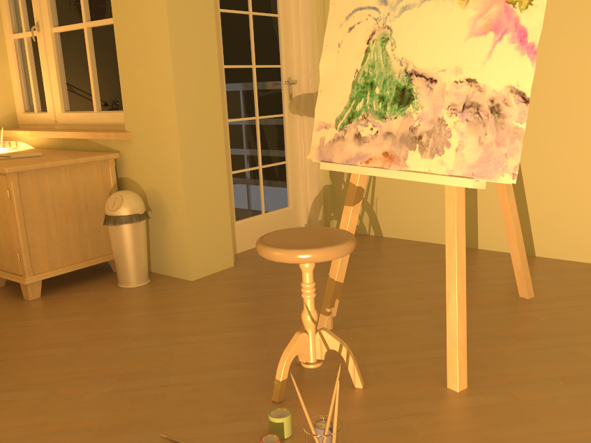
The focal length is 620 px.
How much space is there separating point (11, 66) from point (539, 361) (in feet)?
13.3

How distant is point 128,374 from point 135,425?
40 cm

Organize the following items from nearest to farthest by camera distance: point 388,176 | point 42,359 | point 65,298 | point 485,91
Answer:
point 485,91
point 388,176
point 42,359
point 65,298

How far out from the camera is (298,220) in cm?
457

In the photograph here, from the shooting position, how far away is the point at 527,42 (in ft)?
6.18

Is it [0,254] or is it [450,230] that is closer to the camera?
[450,230]

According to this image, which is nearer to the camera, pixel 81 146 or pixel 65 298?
pixel 65 298

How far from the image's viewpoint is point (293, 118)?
4.41 m

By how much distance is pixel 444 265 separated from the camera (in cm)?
359

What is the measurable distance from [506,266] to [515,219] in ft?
2.56

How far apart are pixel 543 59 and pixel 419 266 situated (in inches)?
53.2

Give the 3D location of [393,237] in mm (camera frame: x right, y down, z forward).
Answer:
(685, 112, 4288)

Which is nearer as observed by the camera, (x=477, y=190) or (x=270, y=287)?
(x=270, y=287)

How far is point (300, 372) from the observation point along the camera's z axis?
2.34 metres

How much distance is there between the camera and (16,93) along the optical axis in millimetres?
4574

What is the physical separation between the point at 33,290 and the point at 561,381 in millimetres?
2654

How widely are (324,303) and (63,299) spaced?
4.96 feet

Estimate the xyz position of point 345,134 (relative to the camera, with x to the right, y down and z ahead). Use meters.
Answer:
(0.21, -0.36, 2.54)

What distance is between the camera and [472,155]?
203 centimetres

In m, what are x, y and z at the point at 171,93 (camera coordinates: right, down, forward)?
(-0.66, -0.69, 3.34)

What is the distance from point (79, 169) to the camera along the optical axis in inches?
139

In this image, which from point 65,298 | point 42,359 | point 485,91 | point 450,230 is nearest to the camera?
point 485,91

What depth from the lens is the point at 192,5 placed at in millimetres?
3364
